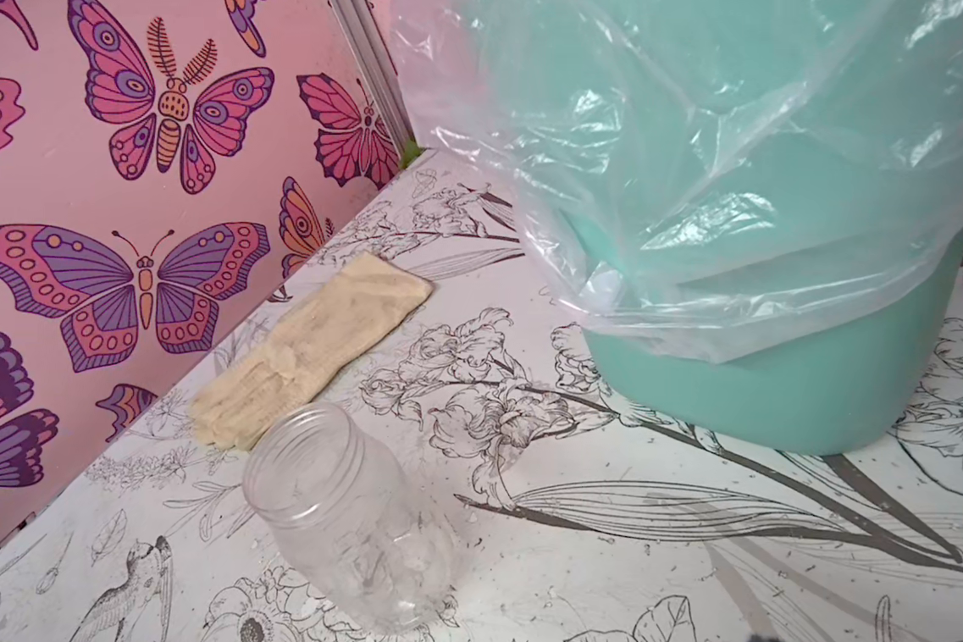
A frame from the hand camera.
(1) How far does the jar lie from the point of view of this shot (inches)?
Solution: 11.0
(2) Along its longest axis, how long is the jar (inches)?
Solution: 5.3
(3) Quick one: depth of the teal bin at 810,395 (inches)?
Solution: 10.9
(4) What distance is there between the teal bin at 810,395 and the jar at 358,529 (inches)?
Solution: 8.9
